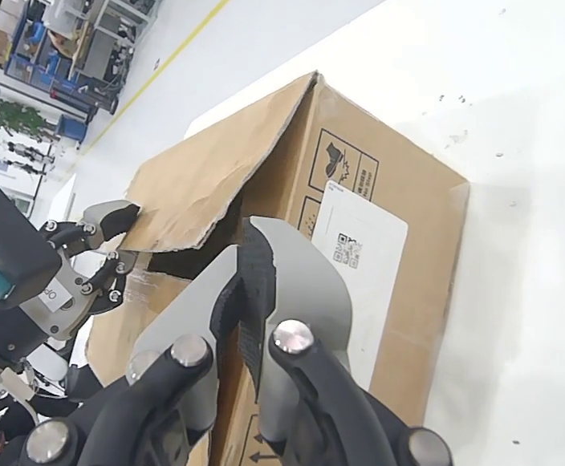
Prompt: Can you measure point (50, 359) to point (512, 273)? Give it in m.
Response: 2.443 m

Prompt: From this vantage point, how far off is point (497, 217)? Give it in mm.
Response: 276 mm

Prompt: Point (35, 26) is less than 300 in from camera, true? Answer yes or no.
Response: yes

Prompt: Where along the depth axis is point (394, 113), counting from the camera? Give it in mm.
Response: 381 mm

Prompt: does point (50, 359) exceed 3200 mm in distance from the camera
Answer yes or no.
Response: no

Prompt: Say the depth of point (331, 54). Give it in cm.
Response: 49.2 cm

